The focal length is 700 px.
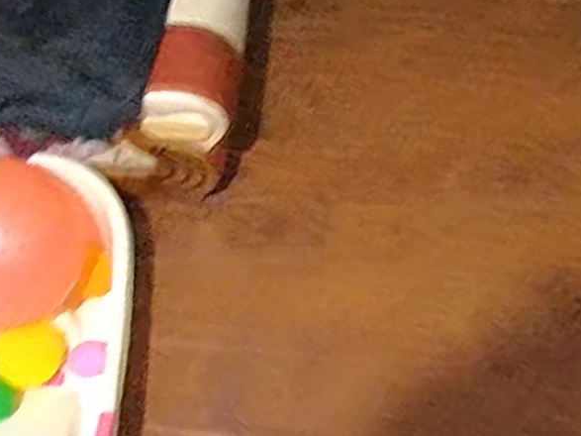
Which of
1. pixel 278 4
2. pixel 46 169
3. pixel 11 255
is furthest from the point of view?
pixel 278 4

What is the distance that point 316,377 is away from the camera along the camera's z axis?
5.415 ft

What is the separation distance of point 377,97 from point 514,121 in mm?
383

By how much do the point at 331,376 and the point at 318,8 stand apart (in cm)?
109.4

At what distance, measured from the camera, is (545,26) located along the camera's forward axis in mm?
2206

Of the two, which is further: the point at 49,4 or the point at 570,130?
the point at 570,130

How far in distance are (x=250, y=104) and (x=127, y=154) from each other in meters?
0.500

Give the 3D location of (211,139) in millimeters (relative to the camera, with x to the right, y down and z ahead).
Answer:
(-179, -176, 1554)

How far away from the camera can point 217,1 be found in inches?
68.04

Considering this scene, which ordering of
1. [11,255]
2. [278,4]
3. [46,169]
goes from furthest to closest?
[278,4] > [46,169] > [11,255]

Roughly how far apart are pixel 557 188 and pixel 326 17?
822 mm

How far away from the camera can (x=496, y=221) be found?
6.037 feet

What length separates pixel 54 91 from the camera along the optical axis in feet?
5.203

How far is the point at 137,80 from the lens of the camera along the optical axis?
64.76 inches

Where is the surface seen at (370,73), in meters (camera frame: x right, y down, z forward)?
(0.228, -0.415, 2.037)

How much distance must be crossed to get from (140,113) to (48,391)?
0.659m

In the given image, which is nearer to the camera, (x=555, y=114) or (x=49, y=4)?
(x=49, y=4)

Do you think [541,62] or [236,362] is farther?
[541,62]

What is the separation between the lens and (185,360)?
5.586 feet

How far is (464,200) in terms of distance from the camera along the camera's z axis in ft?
6.134

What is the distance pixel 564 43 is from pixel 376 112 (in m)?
0.667

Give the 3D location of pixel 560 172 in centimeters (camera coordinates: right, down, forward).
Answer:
(75.1, -12.6, 202.0)

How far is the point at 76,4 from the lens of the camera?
5.074ft
